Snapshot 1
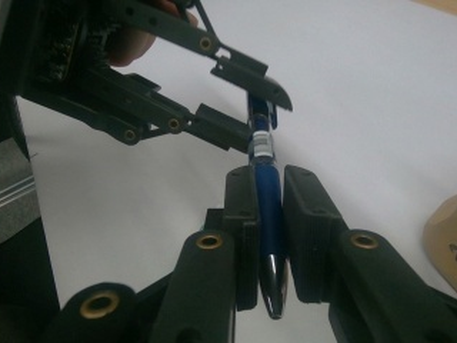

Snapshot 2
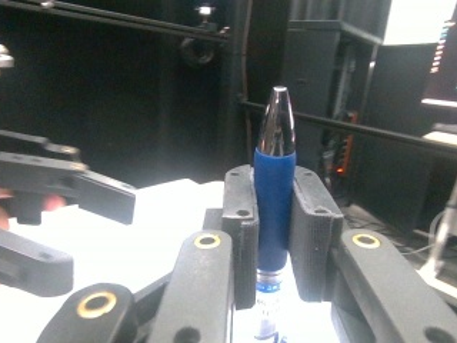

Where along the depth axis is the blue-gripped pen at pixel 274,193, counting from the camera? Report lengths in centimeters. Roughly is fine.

roughly 9 cm

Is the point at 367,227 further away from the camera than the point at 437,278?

yes

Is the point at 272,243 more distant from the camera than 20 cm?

no

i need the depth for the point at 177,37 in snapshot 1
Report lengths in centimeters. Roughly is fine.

roughly 14 cm

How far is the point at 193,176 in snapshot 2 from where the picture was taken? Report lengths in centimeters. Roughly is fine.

roughly 151 cm

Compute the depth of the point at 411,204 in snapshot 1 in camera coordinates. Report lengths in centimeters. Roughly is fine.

roughly 22 cm

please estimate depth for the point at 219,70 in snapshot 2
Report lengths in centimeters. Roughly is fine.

roughly 145 cm

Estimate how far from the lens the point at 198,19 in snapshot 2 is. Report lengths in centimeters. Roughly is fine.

roughly 129 cm

